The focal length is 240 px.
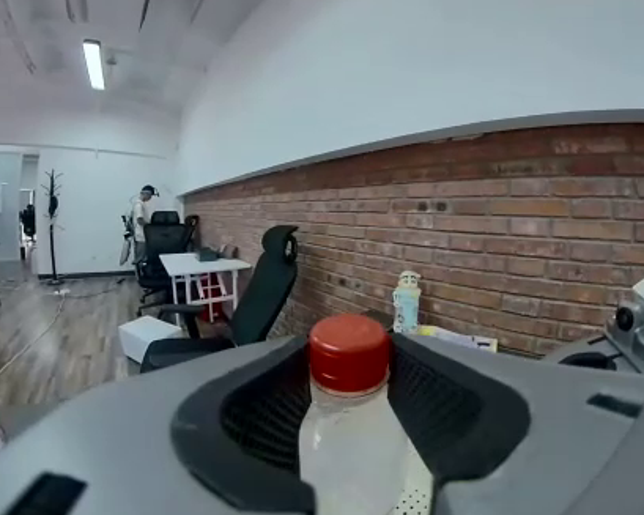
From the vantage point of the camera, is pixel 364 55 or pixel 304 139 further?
pixel 304 139

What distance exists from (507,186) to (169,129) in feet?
16.680

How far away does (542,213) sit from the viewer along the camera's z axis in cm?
51.0

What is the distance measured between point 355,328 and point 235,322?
1323 mm

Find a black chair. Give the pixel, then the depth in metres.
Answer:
[265, 293], 1.132 metres

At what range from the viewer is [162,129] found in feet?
11.803

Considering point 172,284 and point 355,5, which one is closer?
point 355,5

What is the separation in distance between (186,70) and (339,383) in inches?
159.30

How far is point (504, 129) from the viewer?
510 mm

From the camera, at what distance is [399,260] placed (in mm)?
902

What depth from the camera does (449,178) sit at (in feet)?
2.317

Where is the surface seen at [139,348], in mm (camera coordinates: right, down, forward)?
(-1359, 718, 1556)

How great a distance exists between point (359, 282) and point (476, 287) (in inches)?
19.57

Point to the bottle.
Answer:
[345,451]

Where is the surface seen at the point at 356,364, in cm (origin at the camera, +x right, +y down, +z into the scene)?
(1.5, 4.8, 10.3)

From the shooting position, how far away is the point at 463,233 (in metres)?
0.701

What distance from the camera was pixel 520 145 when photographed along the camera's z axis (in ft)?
1.700

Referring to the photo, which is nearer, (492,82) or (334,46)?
(492,82)

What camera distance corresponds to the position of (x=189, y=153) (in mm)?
2987
